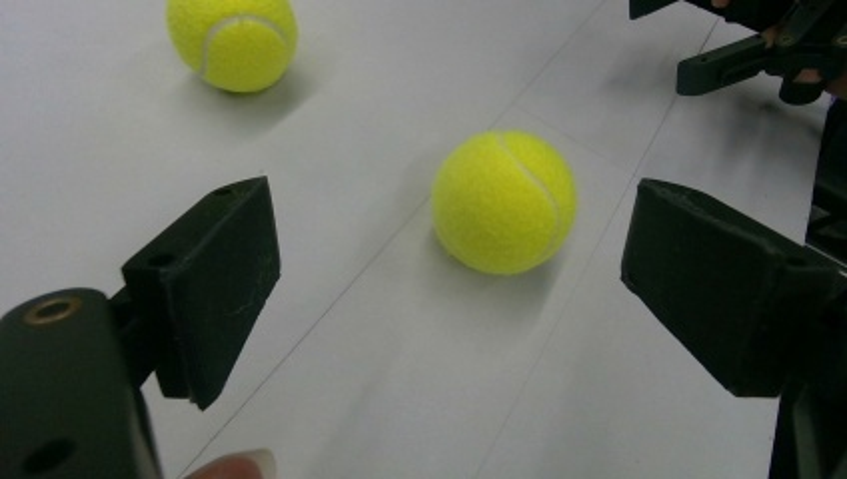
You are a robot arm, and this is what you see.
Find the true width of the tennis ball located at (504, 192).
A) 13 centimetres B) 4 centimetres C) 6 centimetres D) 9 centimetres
C
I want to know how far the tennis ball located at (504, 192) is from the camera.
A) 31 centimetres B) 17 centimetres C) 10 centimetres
B
